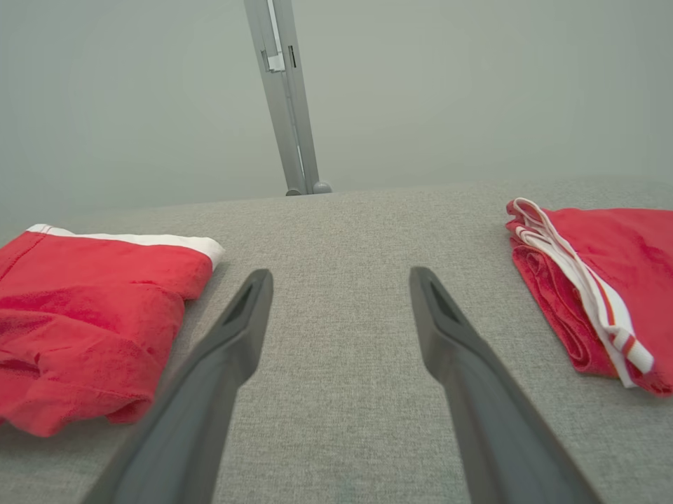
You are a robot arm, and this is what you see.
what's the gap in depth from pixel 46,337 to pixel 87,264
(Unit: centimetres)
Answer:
Around 6.1cm
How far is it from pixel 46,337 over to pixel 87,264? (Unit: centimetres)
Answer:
Around 7.4cm
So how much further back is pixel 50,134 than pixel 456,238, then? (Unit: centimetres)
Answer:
Around 38.1cm
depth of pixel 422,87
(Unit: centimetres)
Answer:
Around 58.6cm
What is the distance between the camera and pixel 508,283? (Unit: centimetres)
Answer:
Around 24.0cm
